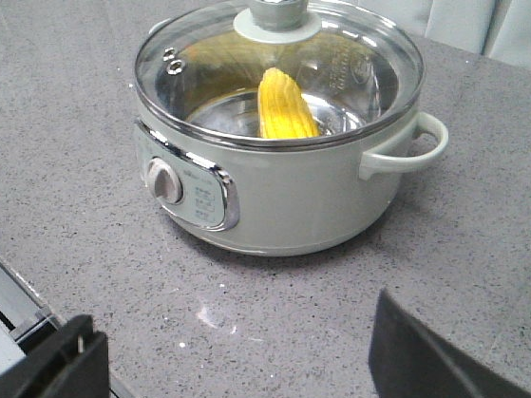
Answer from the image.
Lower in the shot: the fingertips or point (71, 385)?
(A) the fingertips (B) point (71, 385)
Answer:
B
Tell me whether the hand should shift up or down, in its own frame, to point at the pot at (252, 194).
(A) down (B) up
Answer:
A
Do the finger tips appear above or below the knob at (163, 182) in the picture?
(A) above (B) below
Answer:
B
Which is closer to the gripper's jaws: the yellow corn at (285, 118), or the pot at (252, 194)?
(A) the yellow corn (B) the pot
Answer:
B
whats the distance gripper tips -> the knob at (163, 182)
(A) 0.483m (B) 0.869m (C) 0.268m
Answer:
C
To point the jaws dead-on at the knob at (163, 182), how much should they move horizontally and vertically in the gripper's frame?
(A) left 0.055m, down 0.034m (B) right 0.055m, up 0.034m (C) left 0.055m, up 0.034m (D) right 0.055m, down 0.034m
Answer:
A
